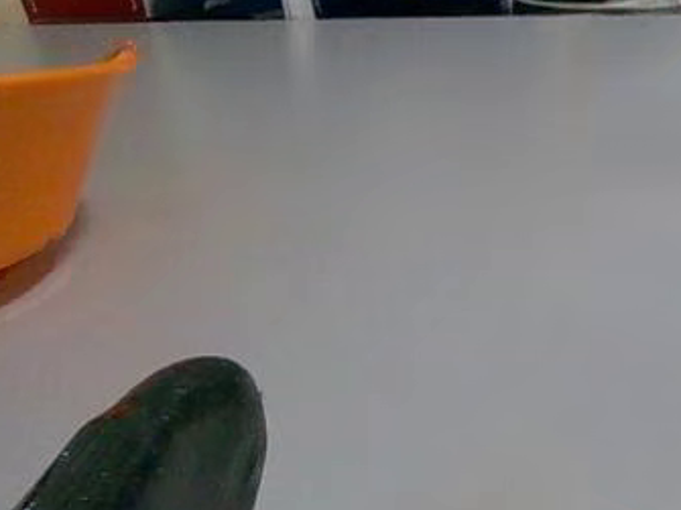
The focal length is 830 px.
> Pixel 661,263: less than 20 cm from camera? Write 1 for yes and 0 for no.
0
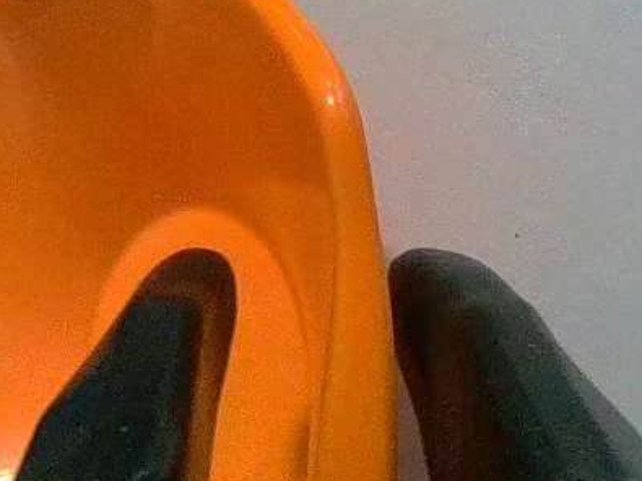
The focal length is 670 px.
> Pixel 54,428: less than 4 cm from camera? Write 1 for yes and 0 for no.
0
